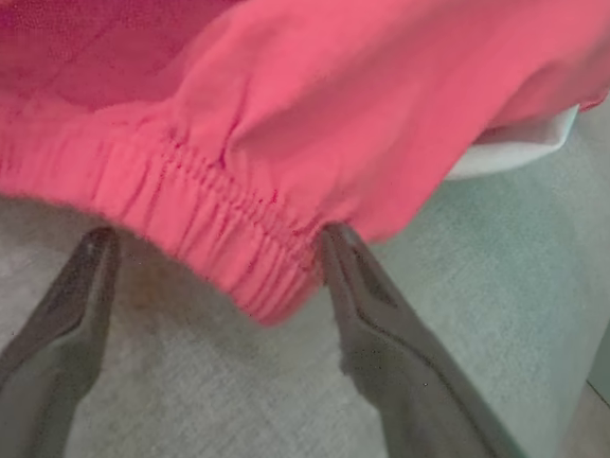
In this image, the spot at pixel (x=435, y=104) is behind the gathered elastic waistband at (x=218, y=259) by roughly 3 centimeters.
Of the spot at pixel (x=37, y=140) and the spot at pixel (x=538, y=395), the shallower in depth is the spot at pixel (x=37, y=140).
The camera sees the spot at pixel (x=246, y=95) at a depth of 11 centimeters.
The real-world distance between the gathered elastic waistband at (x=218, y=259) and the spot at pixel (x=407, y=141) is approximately 6 centimeters.
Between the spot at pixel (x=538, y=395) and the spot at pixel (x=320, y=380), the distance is 10 centimeters.
